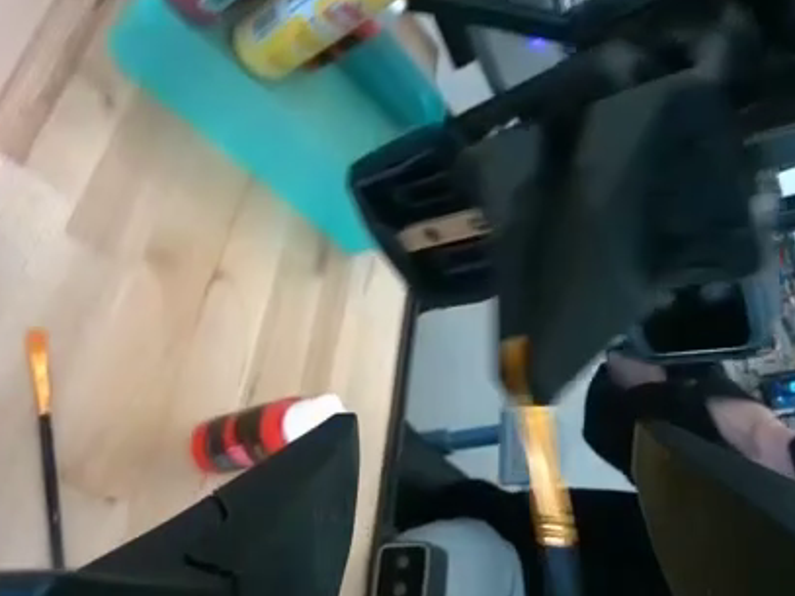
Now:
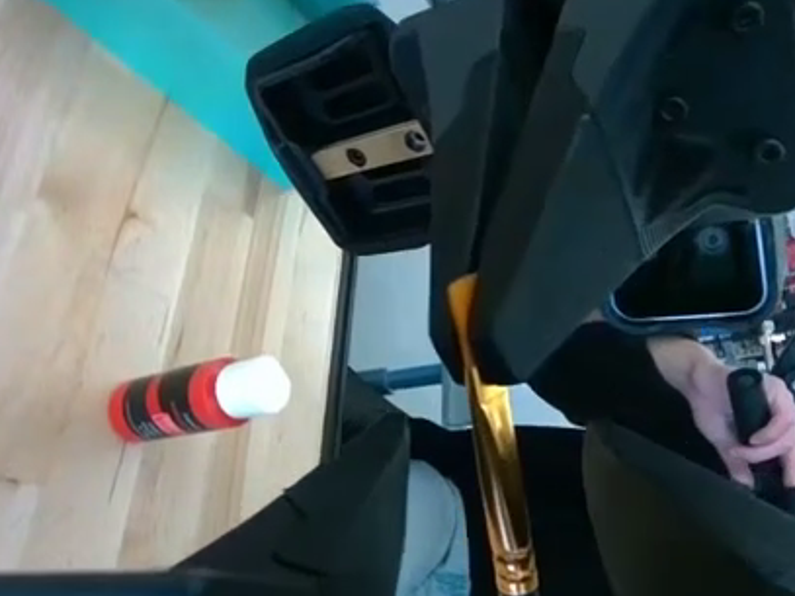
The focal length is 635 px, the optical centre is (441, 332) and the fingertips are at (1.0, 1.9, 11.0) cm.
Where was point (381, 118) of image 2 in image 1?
[450, 205]
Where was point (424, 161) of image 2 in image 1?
[484, 237]
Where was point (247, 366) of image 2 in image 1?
[312, 403]
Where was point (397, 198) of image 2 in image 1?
[465, 262]
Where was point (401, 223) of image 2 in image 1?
[467, 284]
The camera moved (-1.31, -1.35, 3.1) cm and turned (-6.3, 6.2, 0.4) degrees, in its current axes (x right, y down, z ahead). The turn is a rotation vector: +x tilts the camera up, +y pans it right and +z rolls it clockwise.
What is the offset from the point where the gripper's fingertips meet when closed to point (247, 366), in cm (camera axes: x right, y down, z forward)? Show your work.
Match in image 1: (312, 403)
Lens distortion: small
Corrected for the turn = (312, 403) rotated by (6.3, -6.2, -0.4) degrees = (240, 335)
Disparity in y = 335 - 366 = -31 px
Pixels from centre = 335 - 332 = 3 px
Depth = (focal length × move down - pixels from centre × move ahead) / disparity = (635 × (-1.35) - 3 × 3.1) / (-31) = (-857.25 - 9.3) / (-31) = -866.55 / (-31) = 28.0 cm
Right of the camera = (x - centre x) × depth / focal length = (247 - 441) × 28.0 / 635 = -8.6 cm
Down from the camera = (y - centre y) × depth / focal length = (366 - 332) × 28.0 / 635 = 1.5 cm
From the fingertips = (right, down, depth) - fingertips = (-8.6, 1.5, 28.0) - (1.0, 1.9, 11.0) = (-9.6, -0.4, 17.0) cm
Between the fingers? no
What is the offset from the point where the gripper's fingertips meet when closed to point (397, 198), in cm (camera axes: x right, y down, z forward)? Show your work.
Match in image 1: (465, 262)
Lens distortion: small
Corrected for the turn = (465, 262) rotated by (6.3, -6.2, -0.4) degrees = (395, 190)
Disparity in y = 190 - 198 = -8 px, too small to triangulate
Depth by eye ≈ 19.1 cm
Right of the camera = (x - centre x) × depth / focal length = (397 - 441) × 19.1 / 635 = -1.3 cm
Down from the camera = (y - centre y) × depth / focal length = (198 - 332) × 19.1 / 635 = -4.0 cm
From the fingertips = (right, down, depth) - fingertips = (-1.3, -4.0, 19.1) - (1.0, 1.9, 11.0) = (-2.3, -5.9, 8.1) cm
Between the fingers? no
